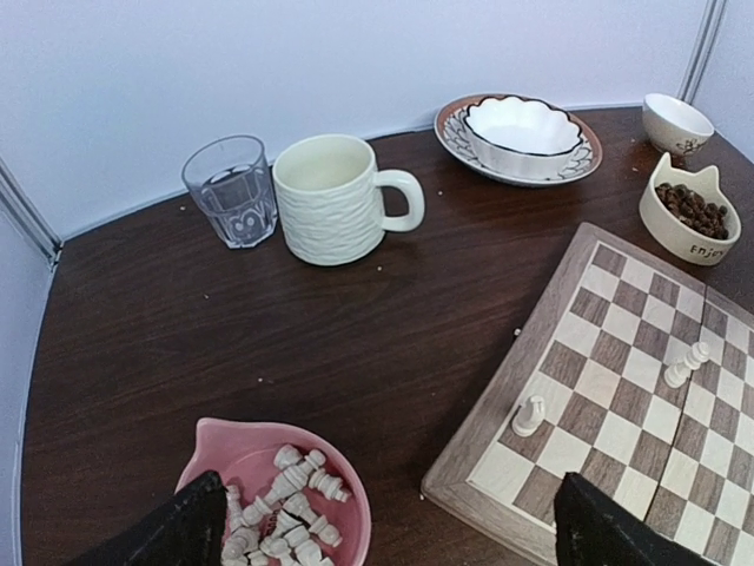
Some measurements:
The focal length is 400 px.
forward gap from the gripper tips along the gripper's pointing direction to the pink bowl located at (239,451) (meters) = 0.11
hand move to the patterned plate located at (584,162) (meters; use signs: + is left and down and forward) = (-0.23, -0.06, 0.38)
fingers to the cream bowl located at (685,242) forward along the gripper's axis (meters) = 0.27
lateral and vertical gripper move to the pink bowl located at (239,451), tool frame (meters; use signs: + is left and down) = (0.10, 0.11)
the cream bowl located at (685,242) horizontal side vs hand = right
